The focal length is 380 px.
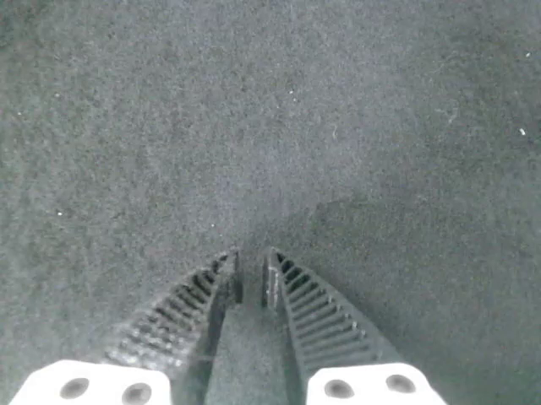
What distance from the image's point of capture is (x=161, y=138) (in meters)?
0.146

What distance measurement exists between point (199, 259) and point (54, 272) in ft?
0.175

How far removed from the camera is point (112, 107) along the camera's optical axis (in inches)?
5.79

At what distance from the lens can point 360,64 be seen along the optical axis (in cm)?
14.7

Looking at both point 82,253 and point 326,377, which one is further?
point 82,253

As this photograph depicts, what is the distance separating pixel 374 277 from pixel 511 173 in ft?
0.212

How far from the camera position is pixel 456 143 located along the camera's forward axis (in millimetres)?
145

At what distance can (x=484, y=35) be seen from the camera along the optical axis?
0.148 m

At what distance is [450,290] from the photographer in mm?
140

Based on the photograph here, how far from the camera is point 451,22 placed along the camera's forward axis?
148mm

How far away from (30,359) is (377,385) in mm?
127

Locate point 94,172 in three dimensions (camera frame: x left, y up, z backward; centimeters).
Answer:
(6.4, 1.0, -14.5)

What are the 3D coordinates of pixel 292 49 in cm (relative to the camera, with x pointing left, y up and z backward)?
(-1.0, 5.7, -14.8)

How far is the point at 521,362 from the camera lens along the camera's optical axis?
5.43 inches

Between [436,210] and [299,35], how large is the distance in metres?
0.084

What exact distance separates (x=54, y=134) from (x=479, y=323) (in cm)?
17.2

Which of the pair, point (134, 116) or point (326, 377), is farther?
point (134, 116)

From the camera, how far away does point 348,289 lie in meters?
0.136

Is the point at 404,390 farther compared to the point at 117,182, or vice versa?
the point at 117,182

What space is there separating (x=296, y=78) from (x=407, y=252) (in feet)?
0.254

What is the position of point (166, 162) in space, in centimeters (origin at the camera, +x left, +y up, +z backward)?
(3.7, 1.4, -14.5)
